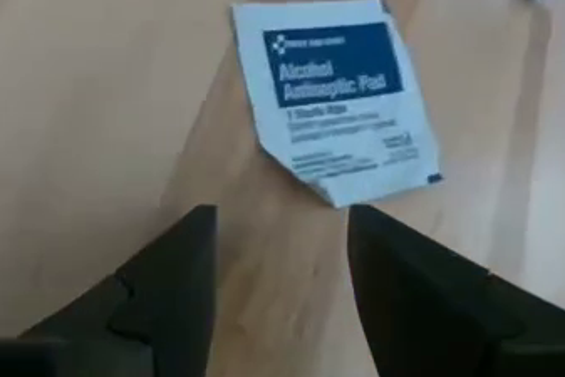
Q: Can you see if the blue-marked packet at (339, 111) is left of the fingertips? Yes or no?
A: No
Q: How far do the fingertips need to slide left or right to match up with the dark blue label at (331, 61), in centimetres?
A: It's 1.3 cm to the right.
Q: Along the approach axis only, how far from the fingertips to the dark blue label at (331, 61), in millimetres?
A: That'd be 35 mm.
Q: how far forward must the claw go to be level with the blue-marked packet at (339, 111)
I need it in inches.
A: Around 1.2 in forward.
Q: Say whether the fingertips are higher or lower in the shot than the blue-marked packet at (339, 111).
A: In the shot, the fingertips appear lower than the blue-marked packet at (339, 111).
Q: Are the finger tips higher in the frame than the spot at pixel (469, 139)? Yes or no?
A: No.
